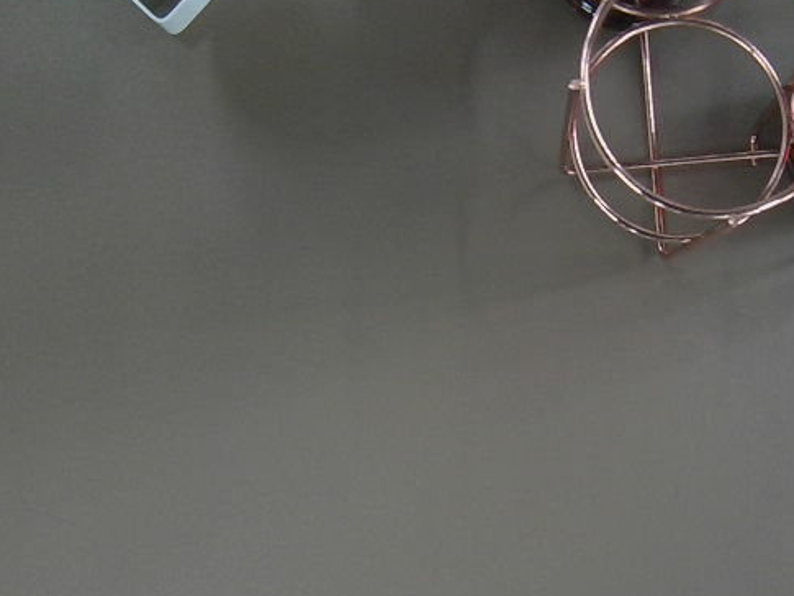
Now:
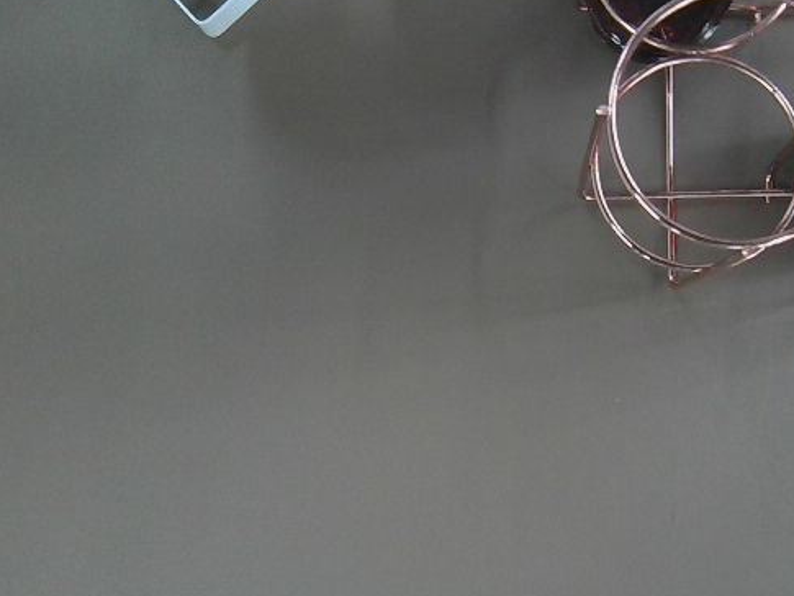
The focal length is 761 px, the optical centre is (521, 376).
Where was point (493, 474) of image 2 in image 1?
[493, 460]
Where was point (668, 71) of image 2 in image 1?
[643, 37]
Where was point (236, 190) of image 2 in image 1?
[211, 191]
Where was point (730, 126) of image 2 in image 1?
[711, 89]
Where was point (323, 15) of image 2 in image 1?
[285, 3]
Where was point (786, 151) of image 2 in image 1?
[769, 111]
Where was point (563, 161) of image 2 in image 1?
[543, 137]
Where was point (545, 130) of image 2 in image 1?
[522, 106]
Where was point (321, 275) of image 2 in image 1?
[305, 272]
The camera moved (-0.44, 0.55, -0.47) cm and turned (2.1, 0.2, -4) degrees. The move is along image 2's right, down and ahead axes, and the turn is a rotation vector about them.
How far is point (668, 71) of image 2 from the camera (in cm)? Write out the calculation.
Same point in image 1: (643, 37)
Lens distortion: small
Without the rotation = (643, 37) rotated by (-2.1, -0.2, 4) degrees = (660, 79)
Disparity in x = 660 − 668 = -8 px, too small to triangulate
Depth by eye ≈ 36.3 cm
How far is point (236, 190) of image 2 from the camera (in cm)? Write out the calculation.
Same point in image 1: (211, 191)
Lens distortion: small
Without the rotation = (211, 191) rotated by (-2.1, -0.2, 4) degrees = (223, 199)
Disparity in x = 223 − 236 = -13 px
Pixels from centre = 223 − 521 = -298 px
Depth = (focal length × move right − pixels from centre × move ahead) / disparity = (761 × (-0.44) − (-298) × (-0.47)) / (-13) = (-334.84 − 140.06) / (-13) = -474.9 / (-13) = 36.5 cm
